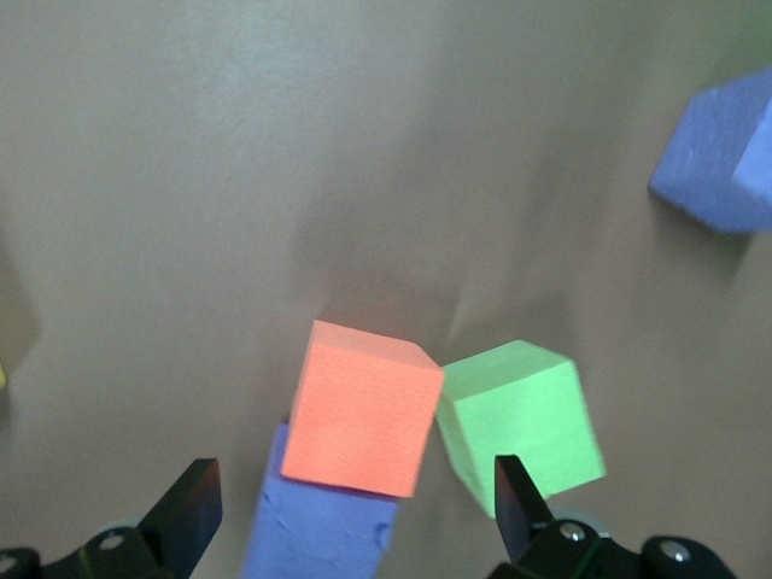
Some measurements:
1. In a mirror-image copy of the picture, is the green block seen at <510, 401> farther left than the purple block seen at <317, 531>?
yes
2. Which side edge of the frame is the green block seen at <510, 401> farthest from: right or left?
left
